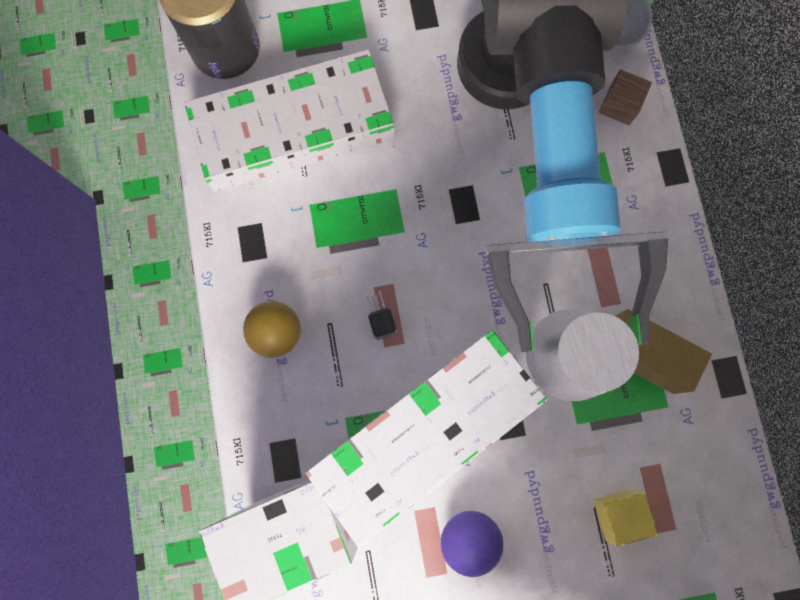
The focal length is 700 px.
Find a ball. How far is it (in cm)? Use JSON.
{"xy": [271, 329], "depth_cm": 64.3}
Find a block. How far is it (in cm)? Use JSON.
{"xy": [625, 97], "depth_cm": 70.2}
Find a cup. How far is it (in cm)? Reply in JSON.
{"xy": [581, 354], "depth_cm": 42.0}
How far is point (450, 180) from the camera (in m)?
0.72
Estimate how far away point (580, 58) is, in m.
0.46
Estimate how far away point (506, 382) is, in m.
0.47
